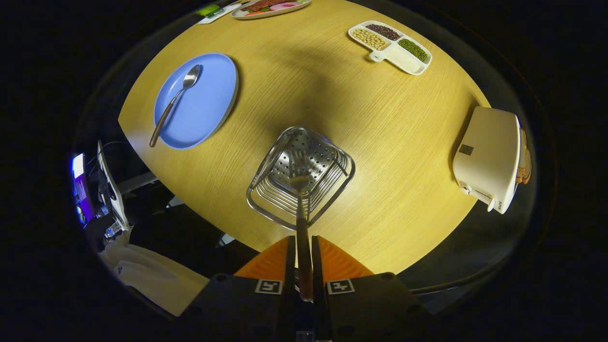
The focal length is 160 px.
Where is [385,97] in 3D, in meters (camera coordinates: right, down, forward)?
(0.127, -0.135, 0.200)

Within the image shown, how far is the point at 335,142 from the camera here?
22.3cm

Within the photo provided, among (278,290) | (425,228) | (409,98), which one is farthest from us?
(425,228)

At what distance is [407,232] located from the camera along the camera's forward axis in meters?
0.255

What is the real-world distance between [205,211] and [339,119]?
31.6 centimetres

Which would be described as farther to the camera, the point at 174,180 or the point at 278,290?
the point at 174,180

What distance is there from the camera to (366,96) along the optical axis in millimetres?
204

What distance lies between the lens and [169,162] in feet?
0.827

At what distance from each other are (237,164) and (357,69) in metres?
0.265

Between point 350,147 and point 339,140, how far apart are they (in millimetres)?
20

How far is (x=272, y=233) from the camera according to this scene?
0.883 feet

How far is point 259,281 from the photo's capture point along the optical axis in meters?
0.061

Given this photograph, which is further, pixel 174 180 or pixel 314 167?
pixel 174 180

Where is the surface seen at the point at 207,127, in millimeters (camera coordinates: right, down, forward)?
(-162, -86, 223)

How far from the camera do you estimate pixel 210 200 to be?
263 mm

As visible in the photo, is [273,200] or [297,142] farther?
[273,200]

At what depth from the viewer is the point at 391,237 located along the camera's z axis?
258 millimetres

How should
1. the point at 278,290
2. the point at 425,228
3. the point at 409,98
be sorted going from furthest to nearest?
1. the point at 425,228
2. the point at 409,98
3. the point at 278,290

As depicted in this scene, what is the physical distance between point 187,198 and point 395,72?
48.7cm

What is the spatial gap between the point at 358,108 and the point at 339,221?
0.691 feet

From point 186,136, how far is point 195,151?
0.131 ft

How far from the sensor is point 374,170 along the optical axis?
22.8 centimetres

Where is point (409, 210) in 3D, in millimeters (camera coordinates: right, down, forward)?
(199, 84, 242)
